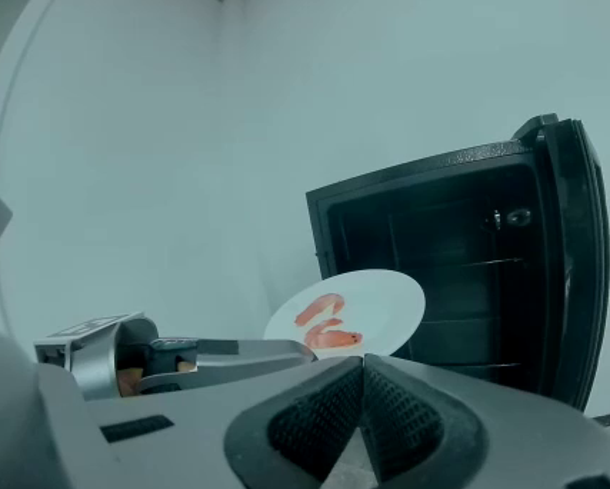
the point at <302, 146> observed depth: 30.6 inches
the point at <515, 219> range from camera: 8.9 inches
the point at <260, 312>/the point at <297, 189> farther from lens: the point at <260, 312>
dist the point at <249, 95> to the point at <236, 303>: 40.6 inches
